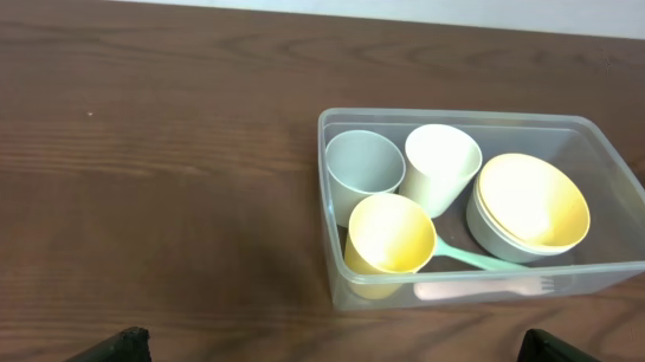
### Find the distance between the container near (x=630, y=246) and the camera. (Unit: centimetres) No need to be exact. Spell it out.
Thirty-seven centimetres.

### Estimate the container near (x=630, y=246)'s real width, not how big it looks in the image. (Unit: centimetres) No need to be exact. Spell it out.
Nineteen centimetres.

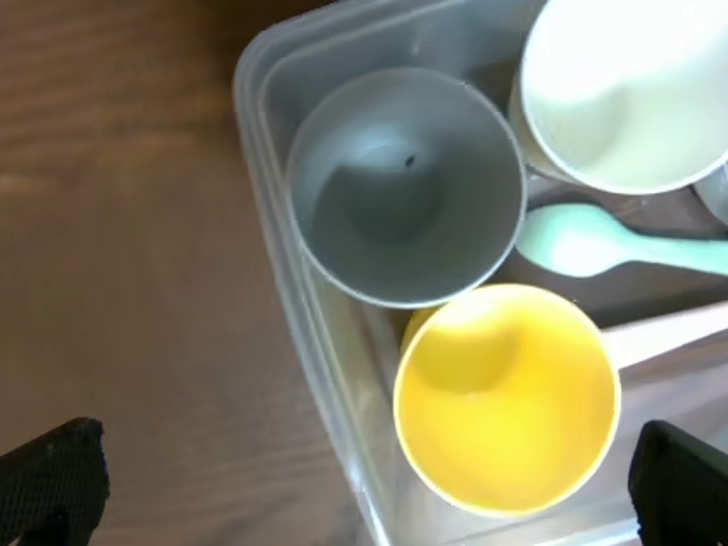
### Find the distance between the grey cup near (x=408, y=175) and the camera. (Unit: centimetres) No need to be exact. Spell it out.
Twenty-two centimetres.

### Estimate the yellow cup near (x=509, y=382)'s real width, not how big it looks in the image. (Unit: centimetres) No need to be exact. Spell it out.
Seven centimetres.

